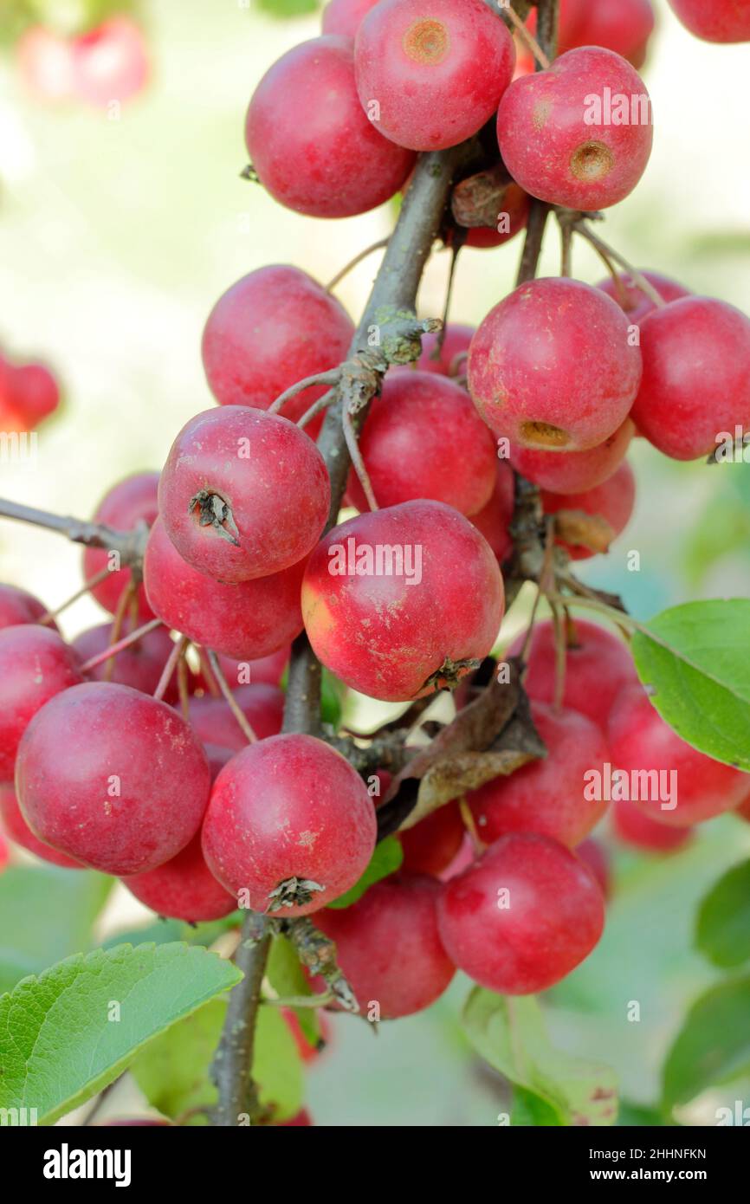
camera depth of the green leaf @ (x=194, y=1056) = 38.1 cm
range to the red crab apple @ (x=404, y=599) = 28.2 cm
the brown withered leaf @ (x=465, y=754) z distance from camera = 32.4 cm
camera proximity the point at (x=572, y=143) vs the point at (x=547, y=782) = the point at (x=572, y=143)
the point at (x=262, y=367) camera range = 32.0 cm
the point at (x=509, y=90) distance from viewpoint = 30.0 cm
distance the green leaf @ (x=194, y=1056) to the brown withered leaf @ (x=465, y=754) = 9.9 cm
